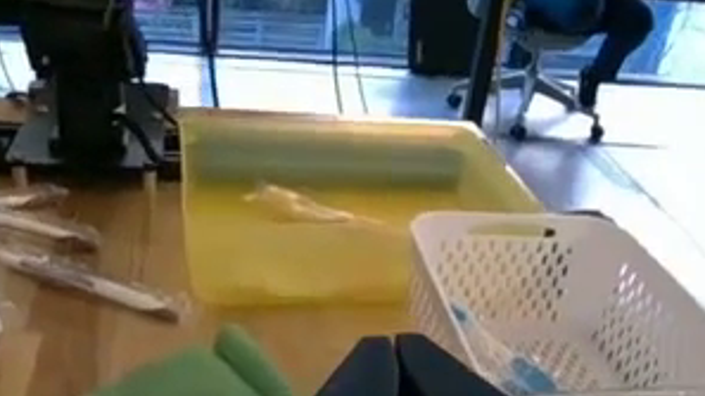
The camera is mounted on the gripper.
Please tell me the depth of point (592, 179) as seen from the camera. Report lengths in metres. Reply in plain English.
The z-distance from the camera to point (592, 179) is 3.00 m.

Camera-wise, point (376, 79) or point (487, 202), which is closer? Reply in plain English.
In the depth comparison of point (376, 79) and point (487, 202), the closer one is point (487, 202).

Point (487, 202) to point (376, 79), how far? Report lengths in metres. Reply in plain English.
The distance separating point (487, 202) and point (376, 79) is roughly 3.03 m.

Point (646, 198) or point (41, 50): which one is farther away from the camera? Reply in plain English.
Of point (646, 198) and point (41, 50), the one farther from the camera is point (646, 198).

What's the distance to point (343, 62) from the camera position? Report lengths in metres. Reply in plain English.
The camera is separated from point (343, 62) by 3.74 m.

